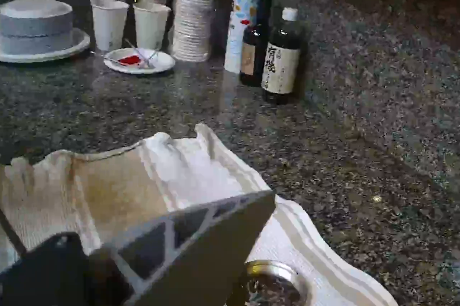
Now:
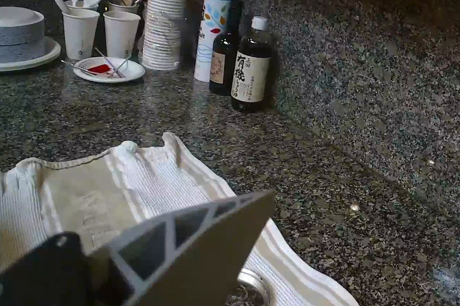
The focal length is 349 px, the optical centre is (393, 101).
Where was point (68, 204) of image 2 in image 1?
[100, 197]
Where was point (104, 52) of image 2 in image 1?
[134, 43]
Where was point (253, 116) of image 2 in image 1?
[283, 107]
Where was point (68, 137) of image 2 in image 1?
[99, 128]
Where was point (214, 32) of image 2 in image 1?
[244, 23]
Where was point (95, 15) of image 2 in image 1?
[124, 6]
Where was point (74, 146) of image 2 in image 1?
[105, 137]
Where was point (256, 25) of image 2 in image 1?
[286, 16]
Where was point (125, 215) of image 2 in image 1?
[159, 208]
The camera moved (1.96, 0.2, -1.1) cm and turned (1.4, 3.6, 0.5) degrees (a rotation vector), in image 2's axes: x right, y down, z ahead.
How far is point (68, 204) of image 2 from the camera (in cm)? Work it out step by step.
Match in image 1: (100, 197)
Lens distortion: too large to triangulate
Depth by eye ~ 35.6 cm
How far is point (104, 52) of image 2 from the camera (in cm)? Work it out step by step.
Match in image 1: (134, 43)
Lens distortion: too large to triangulate
Depth by eye ~ 78.9 cm
